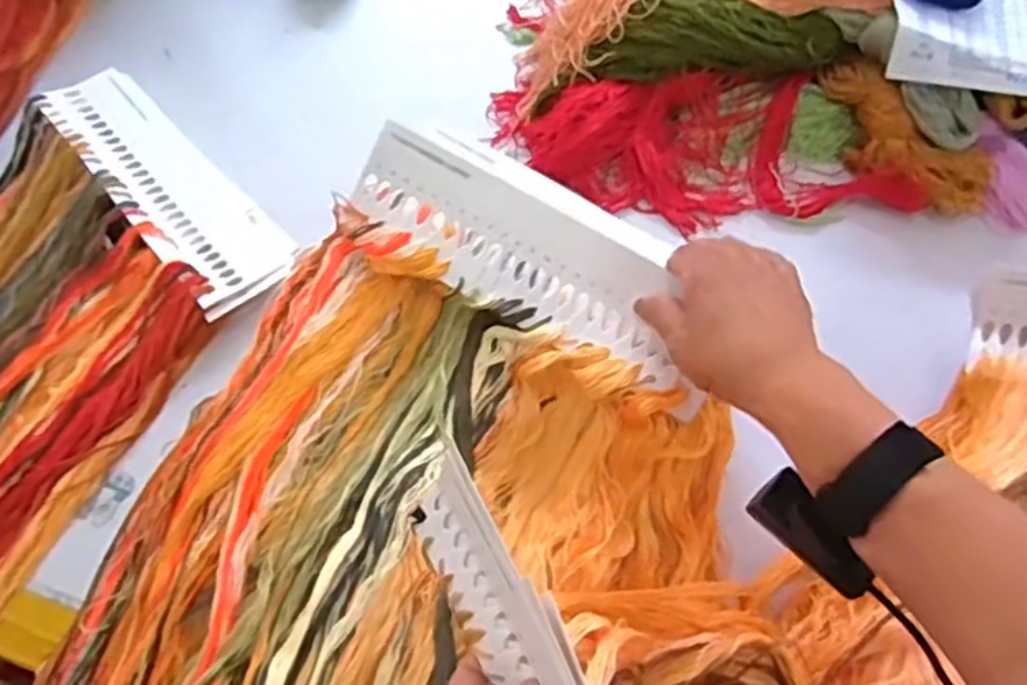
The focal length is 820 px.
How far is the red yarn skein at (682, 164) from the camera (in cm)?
69.6
